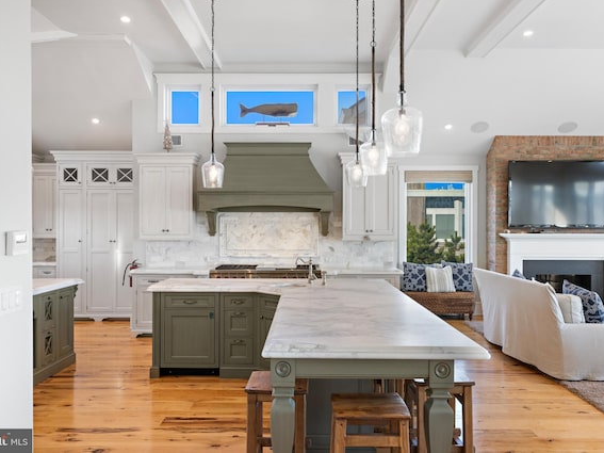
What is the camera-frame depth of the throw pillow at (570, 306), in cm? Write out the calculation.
Edge pixels: (556, 293), (585, 322)
True size across the line of sight ~ 36.7 cm
Apparent size = sqrt((585 - 556)**2 + (322 - 293)**2) = 41 px
Focal length ~ 470 px
Distance from the camera = focal length * true size / apparent size = 470 * 36.7 / 41 = 420.7 cm
